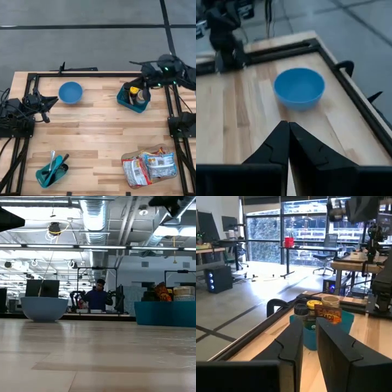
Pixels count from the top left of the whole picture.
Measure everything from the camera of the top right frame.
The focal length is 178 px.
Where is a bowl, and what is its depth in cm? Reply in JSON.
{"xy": [299, 86], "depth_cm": 59.2}
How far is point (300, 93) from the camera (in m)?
0.58
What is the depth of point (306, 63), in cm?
70.6
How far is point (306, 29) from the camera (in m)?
2.80
